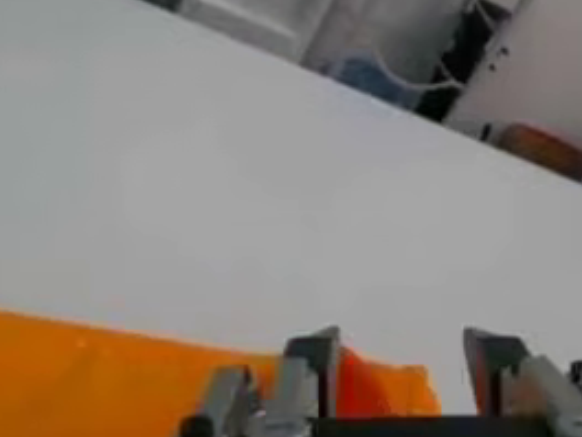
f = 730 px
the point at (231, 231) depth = 41.2 cm
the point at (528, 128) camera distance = 218.6 cm
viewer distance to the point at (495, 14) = 183.2 cm
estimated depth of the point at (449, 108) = 175.6 cm
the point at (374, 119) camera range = 61.0 cm
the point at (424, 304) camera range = 44.5 cm
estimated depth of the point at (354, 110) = 60.6 cm
